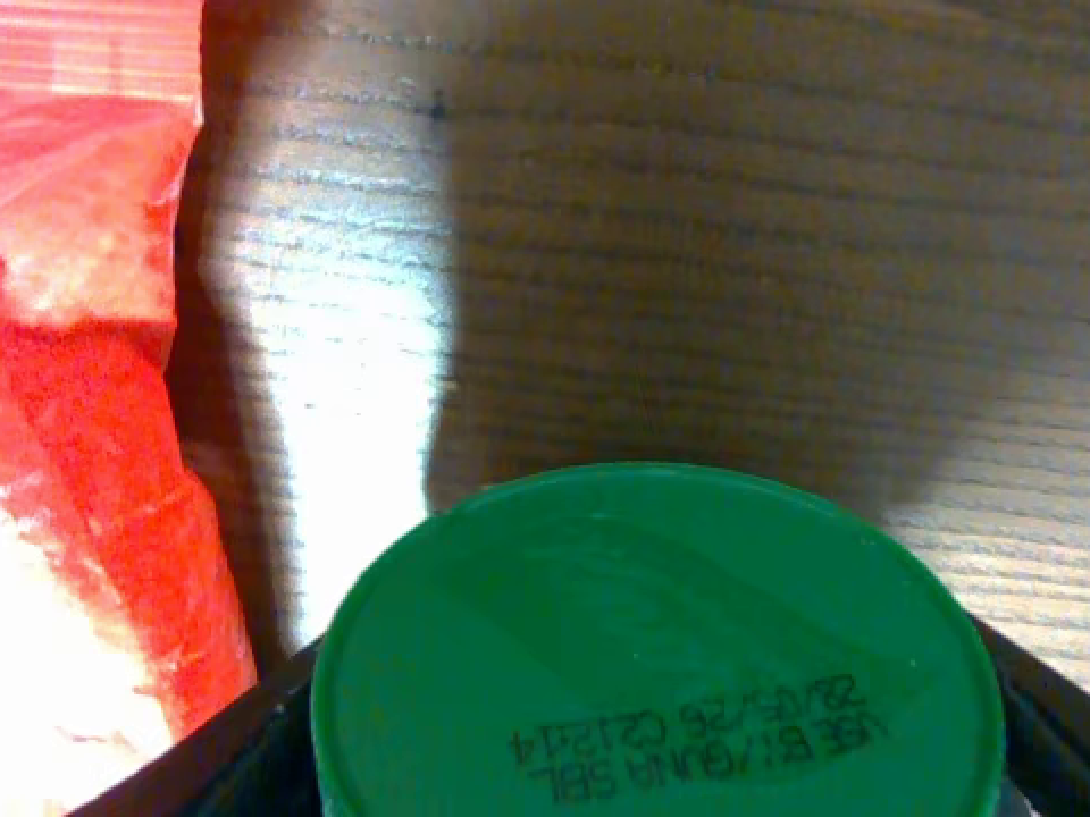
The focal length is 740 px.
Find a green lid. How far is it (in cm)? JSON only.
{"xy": [641, 638], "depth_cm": 6.9}
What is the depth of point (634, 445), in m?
0.106
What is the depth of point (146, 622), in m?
0.089
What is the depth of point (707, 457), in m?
0.106
